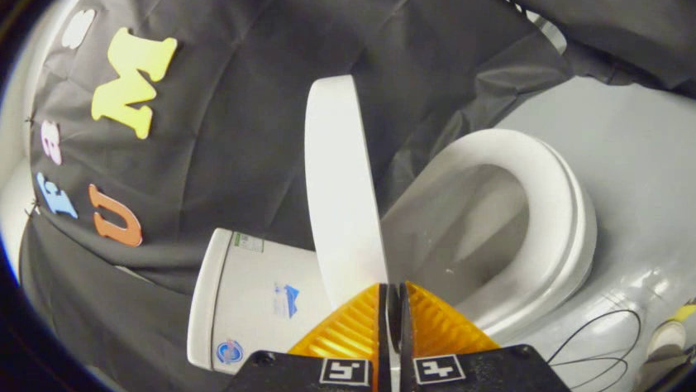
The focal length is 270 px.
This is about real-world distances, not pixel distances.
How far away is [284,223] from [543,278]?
106.6 centimetres

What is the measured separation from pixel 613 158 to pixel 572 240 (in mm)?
550

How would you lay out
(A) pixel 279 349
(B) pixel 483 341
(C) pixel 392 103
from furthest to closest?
1. (C) pixel 392 103
2. (A) pixel 279 349
3. (B) pixel 483 341

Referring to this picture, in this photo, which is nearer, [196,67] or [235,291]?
[235,291]

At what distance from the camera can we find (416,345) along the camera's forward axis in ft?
0.28

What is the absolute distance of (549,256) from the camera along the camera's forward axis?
21.0 centimetres

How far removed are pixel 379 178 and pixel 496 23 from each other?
2.891 ft

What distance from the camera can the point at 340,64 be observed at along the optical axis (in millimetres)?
835

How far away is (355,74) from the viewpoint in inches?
34.15

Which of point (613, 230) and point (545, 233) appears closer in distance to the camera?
point (545, 233)

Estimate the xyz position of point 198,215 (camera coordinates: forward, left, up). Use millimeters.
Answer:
(1008, 650, -108)

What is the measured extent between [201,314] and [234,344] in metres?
0.08

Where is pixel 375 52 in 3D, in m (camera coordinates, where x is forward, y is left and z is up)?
(0.824, -0.077, 0.589)

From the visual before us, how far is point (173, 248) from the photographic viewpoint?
1.06 meters

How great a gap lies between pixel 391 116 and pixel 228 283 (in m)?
0.86

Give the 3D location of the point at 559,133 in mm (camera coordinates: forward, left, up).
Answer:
(628, -669, 219)

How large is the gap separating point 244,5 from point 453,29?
74.4cm

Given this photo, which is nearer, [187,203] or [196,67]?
[196,67]

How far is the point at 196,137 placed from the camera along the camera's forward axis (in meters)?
0.84

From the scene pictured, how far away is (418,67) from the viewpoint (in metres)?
0.86

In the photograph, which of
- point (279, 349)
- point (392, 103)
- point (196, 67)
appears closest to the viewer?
point (279, 349)

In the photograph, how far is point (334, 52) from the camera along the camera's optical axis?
2.653 ft

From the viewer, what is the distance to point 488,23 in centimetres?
63.8
